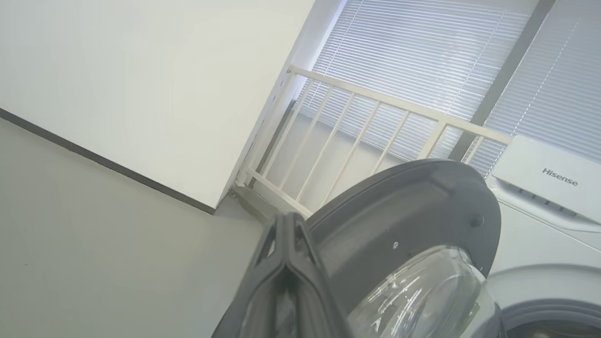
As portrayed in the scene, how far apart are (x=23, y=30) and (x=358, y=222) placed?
197.4cm

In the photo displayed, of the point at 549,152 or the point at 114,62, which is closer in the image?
the point at 549,152

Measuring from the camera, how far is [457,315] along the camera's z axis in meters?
0.248

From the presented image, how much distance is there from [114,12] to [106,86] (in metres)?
0.370

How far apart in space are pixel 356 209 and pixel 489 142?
1.296 m

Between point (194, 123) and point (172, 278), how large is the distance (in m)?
0.820

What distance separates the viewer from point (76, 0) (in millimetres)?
1300

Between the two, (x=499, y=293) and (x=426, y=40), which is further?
(x=426, y=40)

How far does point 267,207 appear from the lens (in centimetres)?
167.5

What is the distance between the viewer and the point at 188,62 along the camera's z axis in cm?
138.9

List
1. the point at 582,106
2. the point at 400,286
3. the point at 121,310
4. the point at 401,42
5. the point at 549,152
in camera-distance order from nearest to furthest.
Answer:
the point at 400,286 → the point at 549,152 → the point at 121,310 → the point at 582,106 → the point at 401,42

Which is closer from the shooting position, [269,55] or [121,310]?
[121,310]

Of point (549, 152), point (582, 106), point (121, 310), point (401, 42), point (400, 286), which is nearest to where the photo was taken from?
point (400, 286)

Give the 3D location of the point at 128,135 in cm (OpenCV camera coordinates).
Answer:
(-91.1, -17.5, 143.6)

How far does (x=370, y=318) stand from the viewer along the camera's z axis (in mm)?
228

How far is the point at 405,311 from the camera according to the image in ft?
0.746

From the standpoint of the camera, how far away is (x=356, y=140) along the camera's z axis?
1490mm

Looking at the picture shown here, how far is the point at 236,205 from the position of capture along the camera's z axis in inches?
69.89

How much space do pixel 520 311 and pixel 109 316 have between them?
878mm

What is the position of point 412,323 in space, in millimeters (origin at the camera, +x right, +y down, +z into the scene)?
(94, 129, 228)

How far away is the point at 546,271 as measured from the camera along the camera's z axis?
17.02 inches

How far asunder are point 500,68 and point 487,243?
1295 mm

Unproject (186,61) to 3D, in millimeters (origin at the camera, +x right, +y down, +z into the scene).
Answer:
(-578, -546, 1387)
